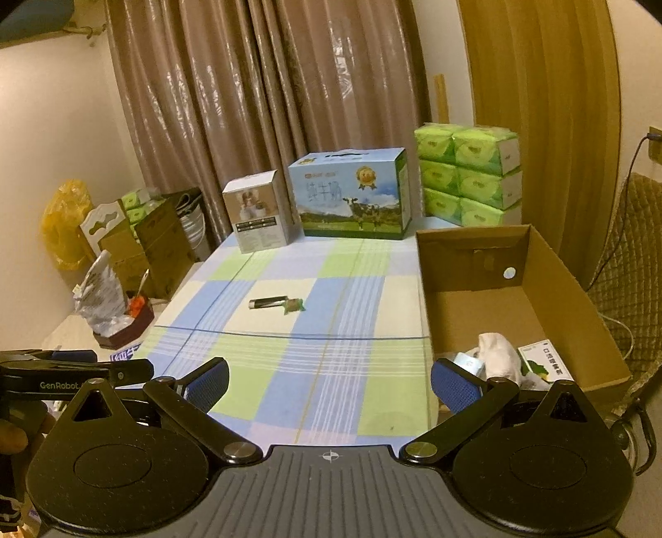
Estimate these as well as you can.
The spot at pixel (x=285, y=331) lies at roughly 556 millimetres from the camera.
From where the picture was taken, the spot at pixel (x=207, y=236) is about 1836 millimetres away.
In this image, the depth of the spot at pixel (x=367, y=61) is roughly 1257 millimetres.
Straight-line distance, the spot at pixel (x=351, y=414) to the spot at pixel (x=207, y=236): 1722 millimetres.
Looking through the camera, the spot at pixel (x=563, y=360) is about 347 millimetres away.
